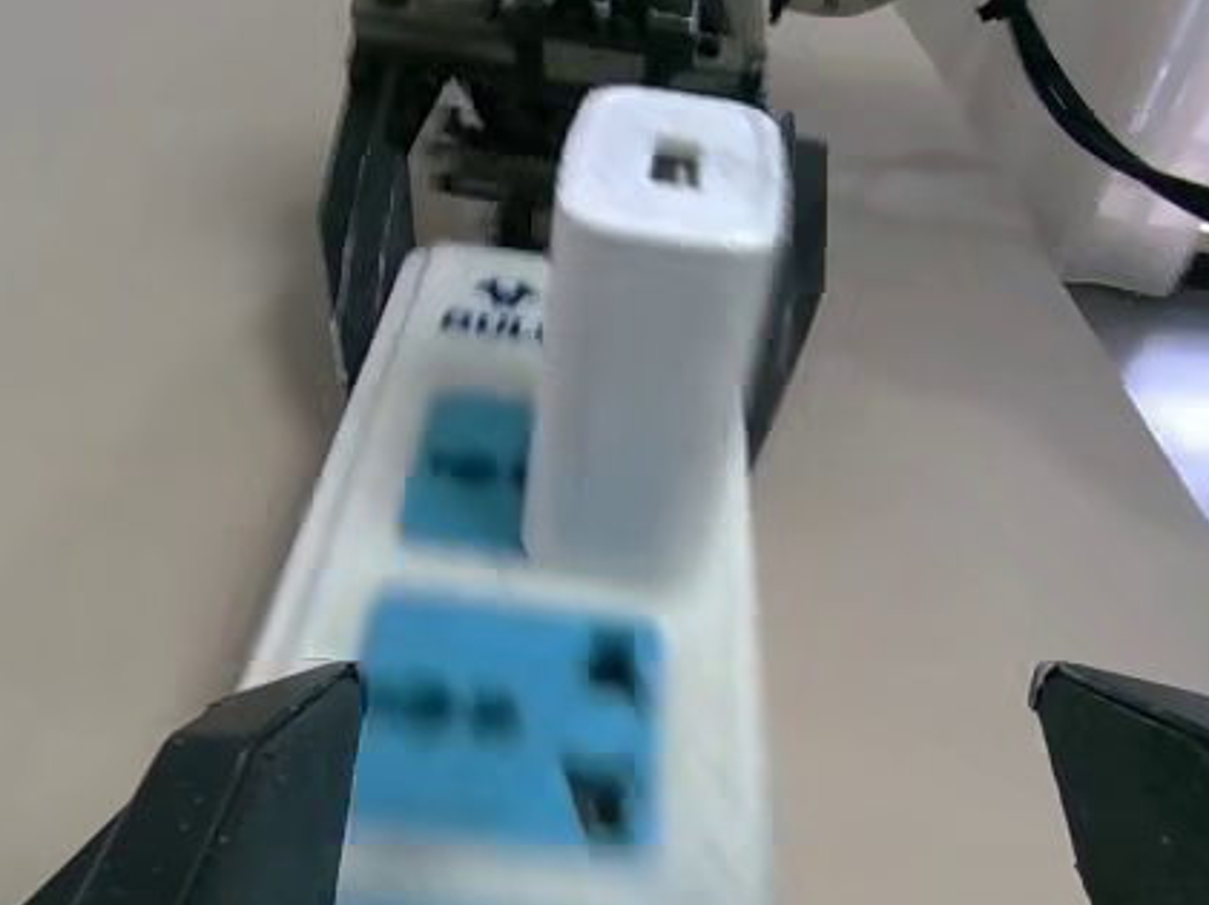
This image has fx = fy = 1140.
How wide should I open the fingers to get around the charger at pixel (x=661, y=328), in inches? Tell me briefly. Width-wise, the charger at pixel (x=661, y=328) comes in at 0.8 in.
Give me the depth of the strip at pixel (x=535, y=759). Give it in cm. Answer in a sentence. The z-distance from the camera to the strip at pixel (x=535, y=759) is 12.0 cm.
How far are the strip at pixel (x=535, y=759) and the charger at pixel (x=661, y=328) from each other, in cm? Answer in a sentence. The distance of the strip at pixel (x=535, y=759) from the charger at pixel (x=661, y=328) is about 4.6 cm.
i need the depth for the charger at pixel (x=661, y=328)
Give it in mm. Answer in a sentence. From where the picture was taken, the charger at pixel (x=661, y=328) is about 112 mm away.
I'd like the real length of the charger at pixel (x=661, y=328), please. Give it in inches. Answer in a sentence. The longest visible dimension of the charger at pixel (x=661, y=328) is 2.1 in.
